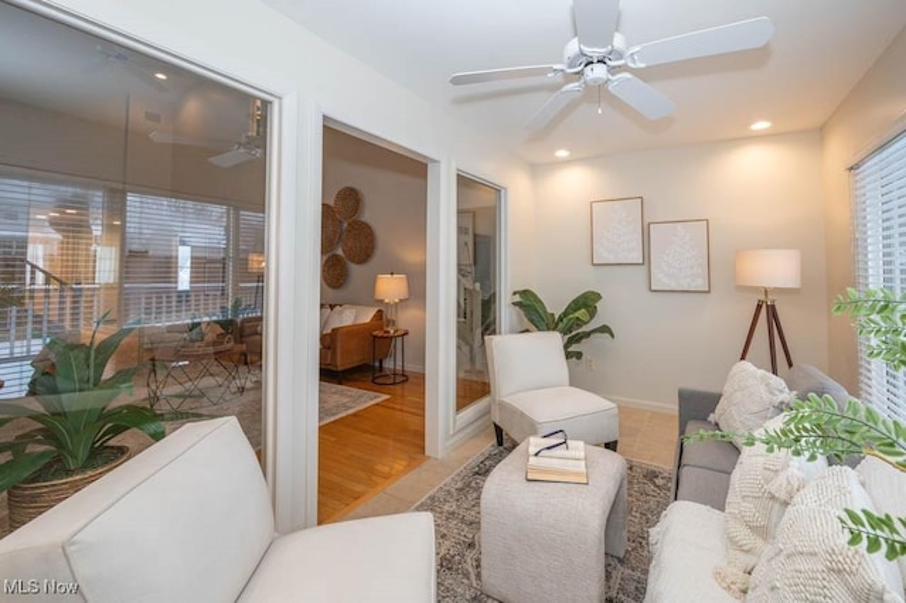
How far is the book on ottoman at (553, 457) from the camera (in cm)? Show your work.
Opposite edges: (525, 467), (587, 467)
Actual size: about 26.7 cm
Size in the image = 587 - 525 = 62 px
Focal length: about 390 px
Depth = focal length * actual size / size in the image = 390 * 26.7 / 62 = 168.0 cm
